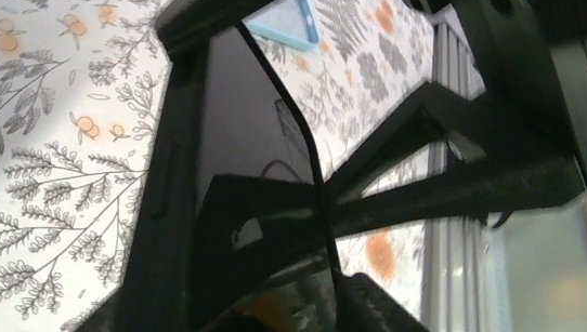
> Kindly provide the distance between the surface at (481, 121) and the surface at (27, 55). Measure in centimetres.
approx. 22.8cm
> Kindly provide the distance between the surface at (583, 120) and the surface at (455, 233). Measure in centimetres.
approx. 42.7cm
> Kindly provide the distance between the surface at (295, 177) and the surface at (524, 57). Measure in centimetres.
approx. 7.1cm
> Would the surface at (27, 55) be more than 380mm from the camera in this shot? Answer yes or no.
no
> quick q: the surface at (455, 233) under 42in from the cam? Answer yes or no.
yes
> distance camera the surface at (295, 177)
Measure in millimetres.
approx. 146mm
